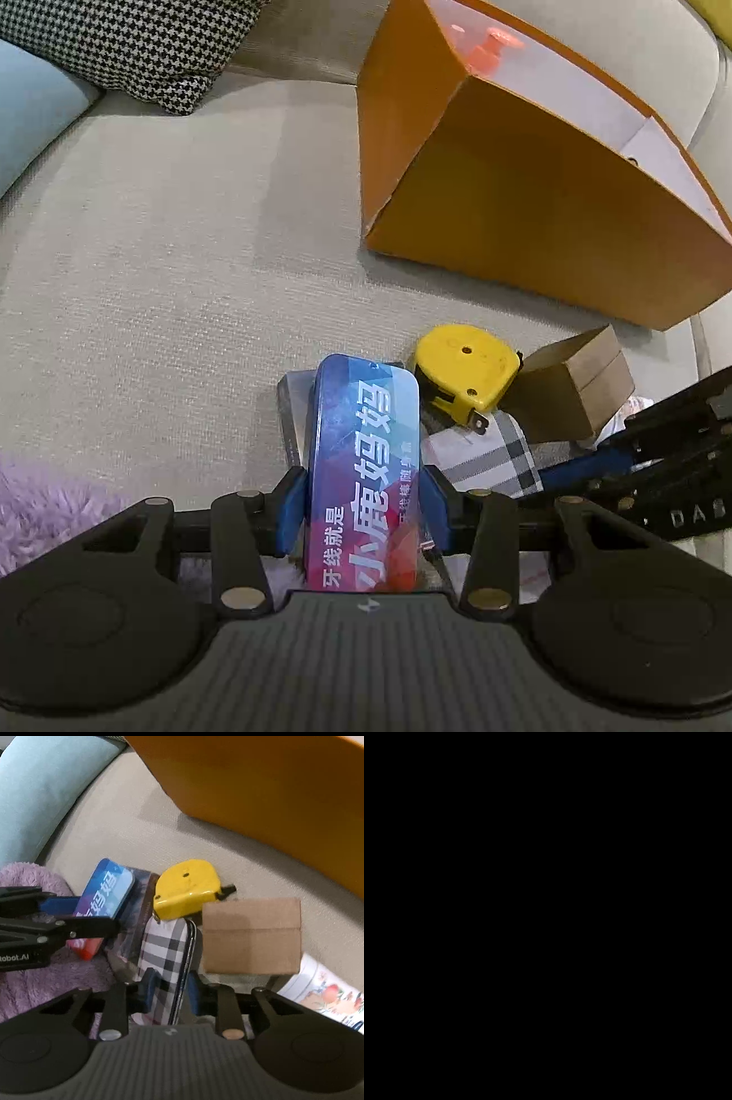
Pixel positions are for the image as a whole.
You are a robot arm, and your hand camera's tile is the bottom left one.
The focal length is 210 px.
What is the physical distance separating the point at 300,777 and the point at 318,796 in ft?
0.043

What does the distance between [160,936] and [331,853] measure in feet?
0.452

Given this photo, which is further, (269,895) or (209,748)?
(269,895)

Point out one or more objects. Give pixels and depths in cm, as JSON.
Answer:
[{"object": "plaid case", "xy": [167, 957], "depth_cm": 15.3}]

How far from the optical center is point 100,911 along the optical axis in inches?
6.64

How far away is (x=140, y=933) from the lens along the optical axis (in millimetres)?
169

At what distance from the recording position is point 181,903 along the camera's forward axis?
5.84 inches

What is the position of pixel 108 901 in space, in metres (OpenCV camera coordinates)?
(-0.060, -0.014, 0.167)

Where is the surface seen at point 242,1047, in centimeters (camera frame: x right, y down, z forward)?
(1.7, 3.6, 5.0)

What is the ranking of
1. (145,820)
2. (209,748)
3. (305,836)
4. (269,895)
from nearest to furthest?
(209,748) → (305,836) → (269,895) → (145,820)

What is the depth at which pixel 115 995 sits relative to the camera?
82mm

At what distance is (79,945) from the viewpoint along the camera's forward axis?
0.171 metres

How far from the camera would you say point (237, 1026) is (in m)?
0.062

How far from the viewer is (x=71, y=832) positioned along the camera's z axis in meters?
0.281

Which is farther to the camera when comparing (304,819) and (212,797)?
(212,797)

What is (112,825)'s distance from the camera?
0.233m

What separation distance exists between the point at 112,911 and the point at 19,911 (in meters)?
0.093

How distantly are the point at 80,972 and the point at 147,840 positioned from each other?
143mm
